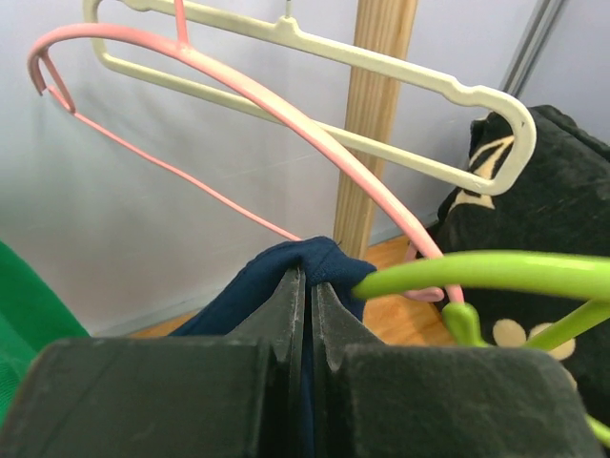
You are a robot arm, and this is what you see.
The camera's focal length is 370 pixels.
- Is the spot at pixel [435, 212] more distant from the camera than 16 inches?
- yep
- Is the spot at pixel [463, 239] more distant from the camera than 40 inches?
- nope
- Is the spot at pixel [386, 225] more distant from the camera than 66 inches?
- nope
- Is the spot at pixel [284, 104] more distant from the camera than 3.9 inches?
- yep
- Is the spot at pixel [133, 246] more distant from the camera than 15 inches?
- yep
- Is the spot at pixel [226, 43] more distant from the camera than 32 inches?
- nope
